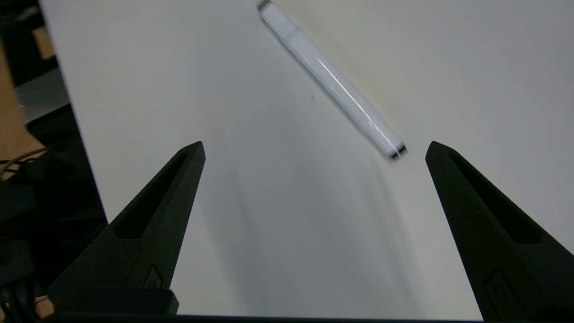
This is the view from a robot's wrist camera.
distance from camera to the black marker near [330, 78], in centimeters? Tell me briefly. About 23.2 cm.
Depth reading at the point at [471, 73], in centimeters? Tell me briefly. It's 22.5 cm away.
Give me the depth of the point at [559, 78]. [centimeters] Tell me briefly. It's roughly 21.8 cm from the lens.
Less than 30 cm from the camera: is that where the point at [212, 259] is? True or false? true
